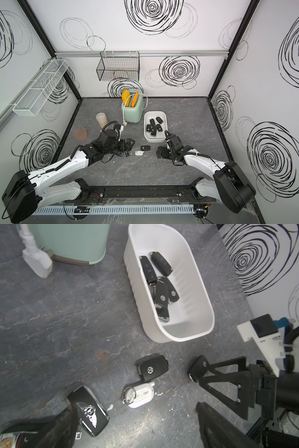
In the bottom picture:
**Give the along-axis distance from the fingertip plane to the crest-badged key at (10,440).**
About 1.3 centimetres

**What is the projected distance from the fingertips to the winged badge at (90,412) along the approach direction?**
About 4.8 centimetres

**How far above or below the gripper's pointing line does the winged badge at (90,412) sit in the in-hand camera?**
Down by 7.8 centimetres

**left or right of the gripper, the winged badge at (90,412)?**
Left

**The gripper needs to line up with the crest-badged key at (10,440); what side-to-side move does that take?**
Left by 14.1 centimetres

